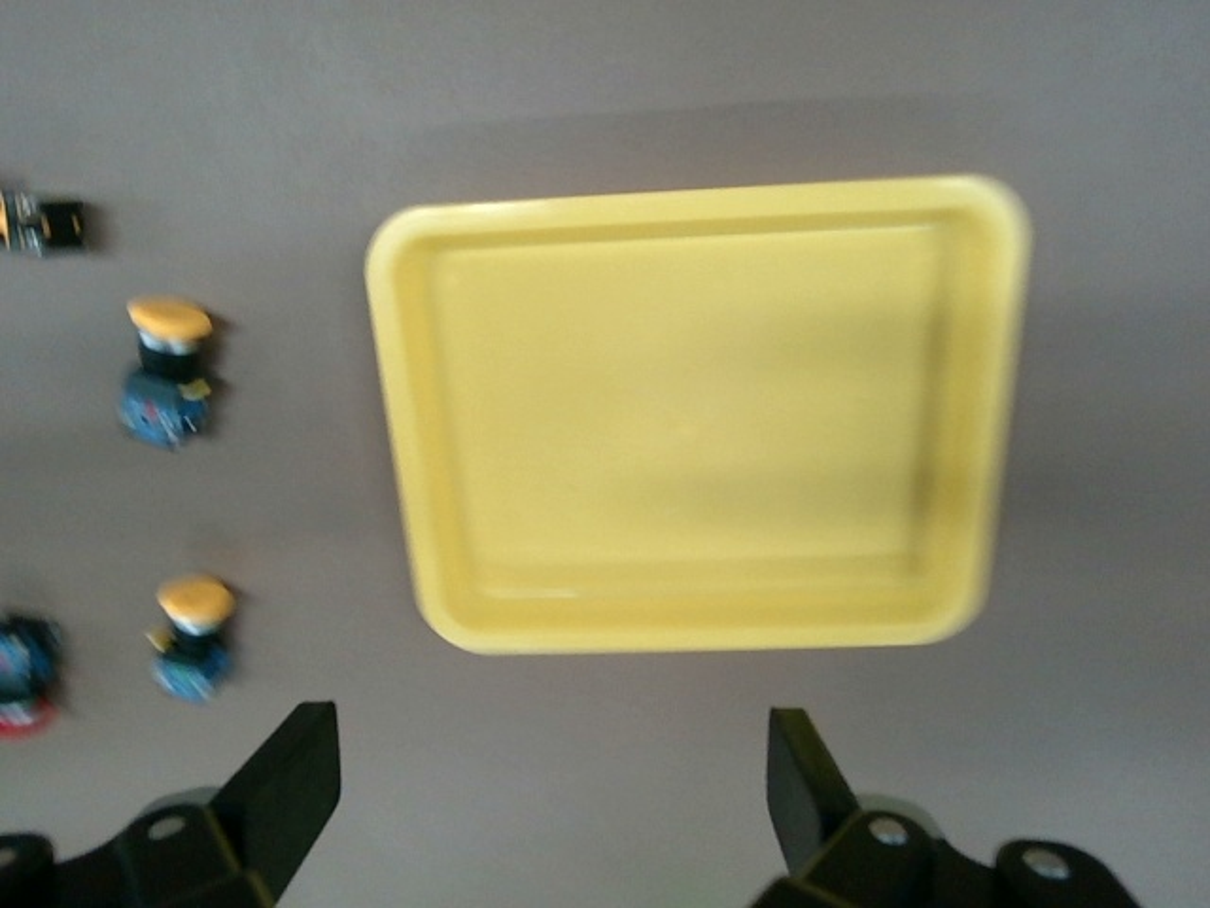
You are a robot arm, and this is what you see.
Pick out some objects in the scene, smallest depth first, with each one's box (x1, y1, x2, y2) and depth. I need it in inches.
1. small blue figurine: [119, 297, 212, 450]; 16.2 in
2. yellow plastic tray: [367, 176, 1028, 653]; 16.7 in
3. small blue figurine: [149, 575, 234, 702]; 18.7 in
4. small blue figurine: [0, 615, 62, 738]; 19.4 in

